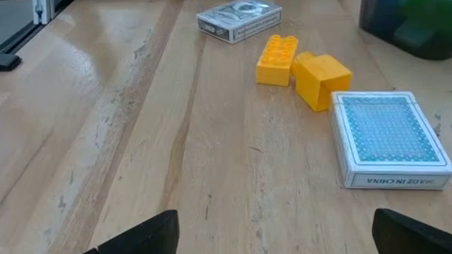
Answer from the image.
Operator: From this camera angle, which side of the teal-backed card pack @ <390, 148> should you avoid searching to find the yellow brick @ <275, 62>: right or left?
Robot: right
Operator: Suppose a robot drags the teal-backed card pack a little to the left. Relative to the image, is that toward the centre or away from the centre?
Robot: toward the centre
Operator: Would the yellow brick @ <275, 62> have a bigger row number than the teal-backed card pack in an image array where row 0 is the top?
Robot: no
